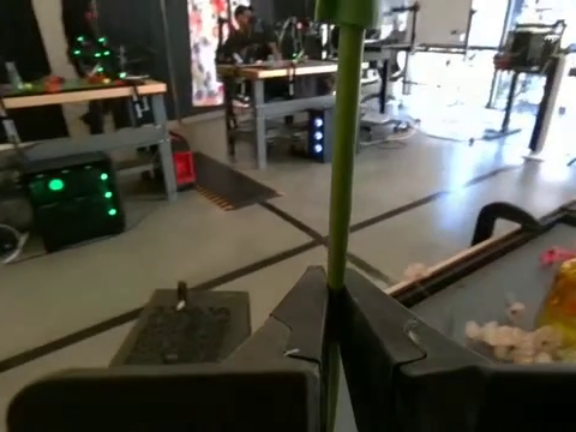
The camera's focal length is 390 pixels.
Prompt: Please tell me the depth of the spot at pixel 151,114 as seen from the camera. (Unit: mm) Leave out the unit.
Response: 2747

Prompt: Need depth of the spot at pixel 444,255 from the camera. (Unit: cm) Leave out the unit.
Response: 221.1

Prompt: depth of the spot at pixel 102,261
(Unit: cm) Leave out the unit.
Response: 218.8

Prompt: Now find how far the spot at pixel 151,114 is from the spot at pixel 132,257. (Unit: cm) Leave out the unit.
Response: 109.0

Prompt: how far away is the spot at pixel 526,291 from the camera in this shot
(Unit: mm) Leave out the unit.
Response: 524

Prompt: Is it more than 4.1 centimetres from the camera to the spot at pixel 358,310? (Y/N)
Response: Y.

